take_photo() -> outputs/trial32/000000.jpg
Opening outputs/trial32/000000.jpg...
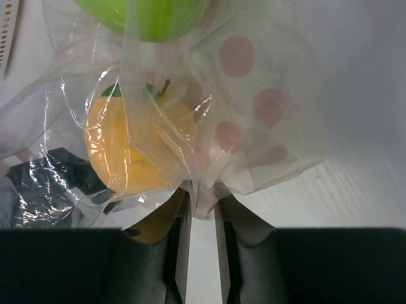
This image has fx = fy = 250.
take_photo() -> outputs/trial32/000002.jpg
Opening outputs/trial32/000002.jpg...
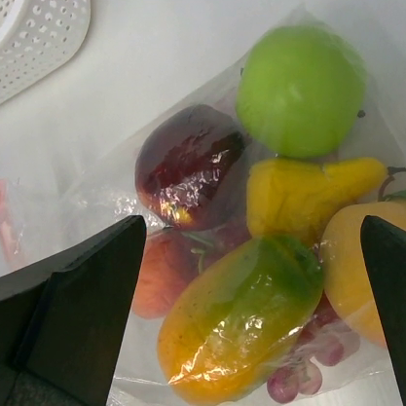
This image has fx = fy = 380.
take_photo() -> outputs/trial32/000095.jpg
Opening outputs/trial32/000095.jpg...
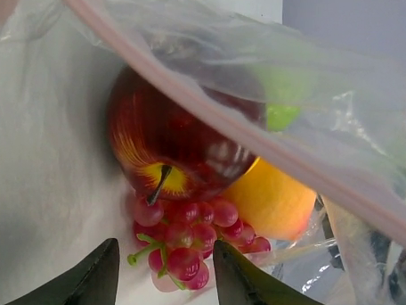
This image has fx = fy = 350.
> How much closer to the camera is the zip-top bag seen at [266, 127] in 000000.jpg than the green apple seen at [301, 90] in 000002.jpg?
3.7 centimeters
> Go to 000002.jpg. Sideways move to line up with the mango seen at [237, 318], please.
left by 0.7 centimeters
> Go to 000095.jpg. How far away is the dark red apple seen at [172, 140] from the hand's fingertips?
4.8 centimeters
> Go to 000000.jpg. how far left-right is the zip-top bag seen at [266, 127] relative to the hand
right by 4.2 centimeters
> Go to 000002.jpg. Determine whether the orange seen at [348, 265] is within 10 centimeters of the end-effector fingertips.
yep
